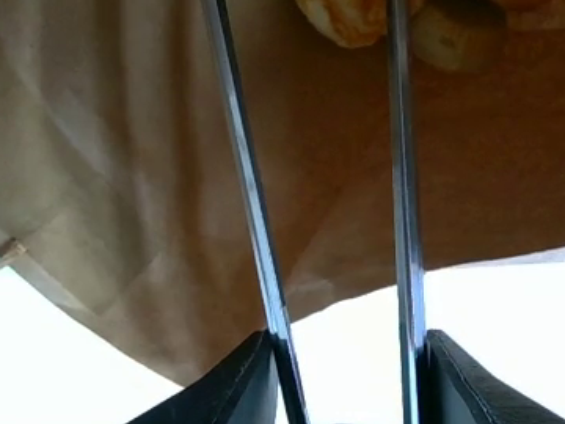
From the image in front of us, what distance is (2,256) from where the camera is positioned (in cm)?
25.8

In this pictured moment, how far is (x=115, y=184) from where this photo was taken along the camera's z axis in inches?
10.65

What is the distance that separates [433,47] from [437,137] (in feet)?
0.173

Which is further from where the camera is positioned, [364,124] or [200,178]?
[364,124]

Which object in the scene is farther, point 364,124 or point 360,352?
point 360,352

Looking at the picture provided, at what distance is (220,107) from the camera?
28.2 centimetres

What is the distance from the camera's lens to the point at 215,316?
0.902 feet

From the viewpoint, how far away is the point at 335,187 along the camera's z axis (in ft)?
0.989

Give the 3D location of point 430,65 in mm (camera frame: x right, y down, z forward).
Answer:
(74, -73, 304)

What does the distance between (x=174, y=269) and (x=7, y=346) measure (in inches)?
2.94

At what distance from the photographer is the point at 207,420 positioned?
0.286 ft

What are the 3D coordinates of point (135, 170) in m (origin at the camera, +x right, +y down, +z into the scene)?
(-0.061, -0.017, 0.272)

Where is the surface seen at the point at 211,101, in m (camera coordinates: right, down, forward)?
(-0.031, -0.048, 0.280)

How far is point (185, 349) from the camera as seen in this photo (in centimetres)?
27.1

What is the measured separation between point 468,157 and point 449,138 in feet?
0.056

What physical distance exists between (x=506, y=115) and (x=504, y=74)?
0.100 ft

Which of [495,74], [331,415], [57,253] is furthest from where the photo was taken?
[331,415]

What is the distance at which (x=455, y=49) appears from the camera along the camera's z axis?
0.296 m

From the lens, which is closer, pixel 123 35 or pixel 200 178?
pixel 123 35

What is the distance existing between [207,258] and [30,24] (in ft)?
0.376

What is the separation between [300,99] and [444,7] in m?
0.082

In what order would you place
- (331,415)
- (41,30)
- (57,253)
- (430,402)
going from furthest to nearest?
1. (331,415)
2. (57,253)
3. (41,30)
4. (430,402)

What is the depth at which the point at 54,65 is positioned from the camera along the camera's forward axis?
250 millimetres
